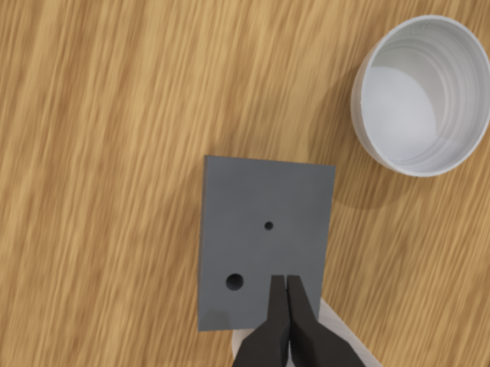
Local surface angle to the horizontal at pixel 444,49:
66 degrees
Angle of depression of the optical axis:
78 degrees
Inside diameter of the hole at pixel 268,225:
0.4 cm
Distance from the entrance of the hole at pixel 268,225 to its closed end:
0.5 cm
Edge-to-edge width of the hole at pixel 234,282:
0.9 cm
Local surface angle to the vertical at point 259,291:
90 degrees
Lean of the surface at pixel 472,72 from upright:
13 degrees
